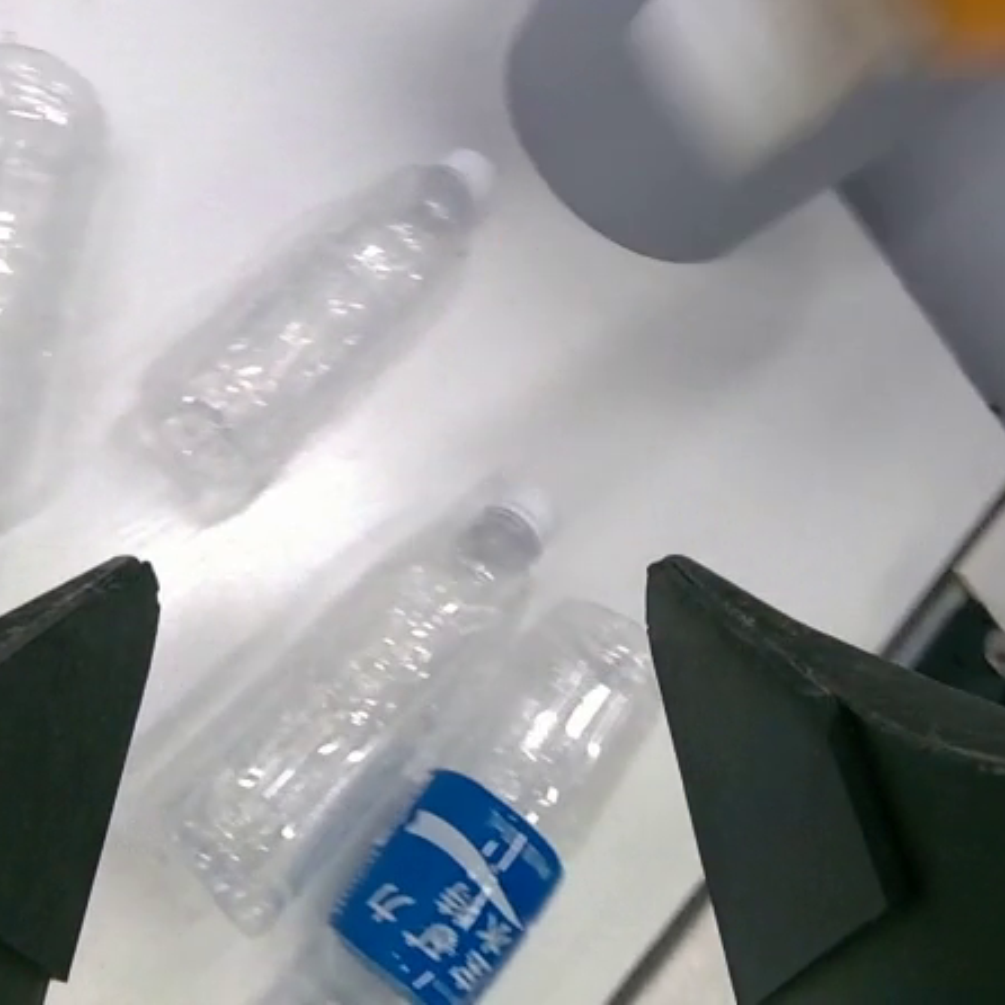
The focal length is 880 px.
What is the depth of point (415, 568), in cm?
39.6
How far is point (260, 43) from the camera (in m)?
0.453
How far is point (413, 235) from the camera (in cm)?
45.3
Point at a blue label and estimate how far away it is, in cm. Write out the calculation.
Position in the image: (447, 897)
Edge pixels: (383, 847), (515, 945)
Apparent size = √((515 − 383)² + (945 − 847)²) = 164 px
Physical size ≈ 5.6 cm
Depth = focal length × physical size ÷ apparent size = 880 × 5.6 ÷ 164 = 30.0 cm
